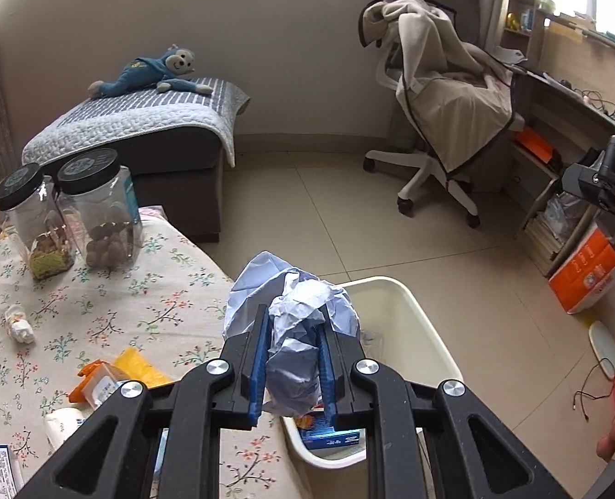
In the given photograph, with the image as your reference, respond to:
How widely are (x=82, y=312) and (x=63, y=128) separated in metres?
0.51

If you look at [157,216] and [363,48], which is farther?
[363,48]

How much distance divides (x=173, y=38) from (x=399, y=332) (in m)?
1.19

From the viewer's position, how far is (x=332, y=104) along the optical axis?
1.16 m

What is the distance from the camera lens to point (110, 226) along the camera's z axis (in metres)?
0.30

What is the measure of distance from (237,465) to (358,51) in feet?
4.47

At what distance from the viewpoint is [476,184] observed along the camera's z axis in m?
1.24

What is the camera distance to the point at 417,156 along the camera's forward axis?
109.9cm

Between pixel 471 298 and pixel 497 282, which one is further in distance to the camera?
pixel 497 282

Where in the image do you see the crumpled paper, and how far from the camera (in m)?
[294,331], 0.102 m

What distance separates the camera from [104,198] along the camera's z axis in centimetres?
27.6

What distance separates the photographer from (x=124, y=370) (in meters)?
0.24

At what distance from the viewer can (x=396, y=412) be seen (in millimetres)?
59

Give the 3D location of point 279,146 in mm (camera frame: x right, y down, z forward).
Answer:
(-123, -471, 1237)

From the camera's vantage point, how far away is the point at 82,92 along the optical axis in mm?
748

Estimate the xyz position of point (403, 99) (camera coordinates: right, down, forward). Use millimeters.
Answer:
(274, -417, 679)

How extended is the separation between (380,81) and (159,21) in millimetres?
912

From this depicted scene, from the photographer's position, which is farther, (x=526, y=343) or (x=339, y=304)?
(x=526, y=343)
